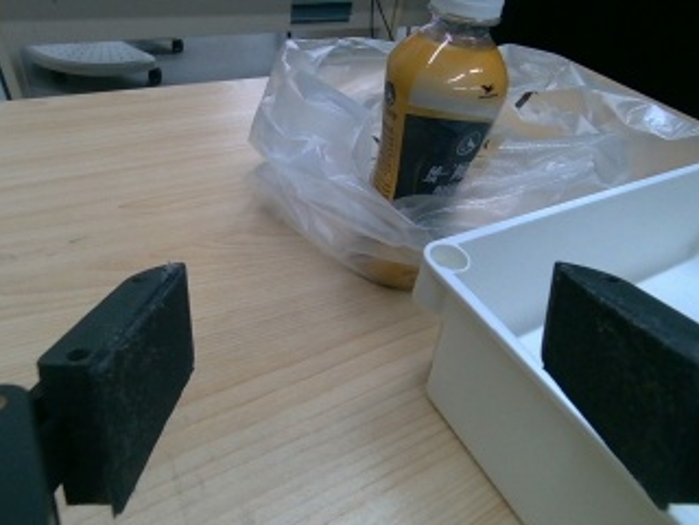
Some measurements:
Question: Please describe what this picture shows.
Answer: The picture shows a light wooden table holding a yellow bottle with a dark label in a clear plastic bag, beside a white open box, with two black gripper fingers in the foreground.

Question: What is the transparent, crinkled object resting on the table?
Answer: A plastic bag

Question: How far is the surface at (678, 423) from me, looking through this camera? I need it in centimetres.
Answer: 7.1 cm

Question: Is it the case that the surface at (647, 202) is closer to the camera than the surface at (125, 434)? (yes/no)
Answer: no

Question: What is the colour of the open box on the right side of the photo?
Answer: The open box is white.

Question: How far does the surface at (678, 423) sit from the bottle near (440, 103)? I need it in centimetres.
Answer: 17.0 cm

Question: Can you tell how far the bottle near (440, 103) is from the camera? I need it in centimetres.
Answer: 21.3 cm

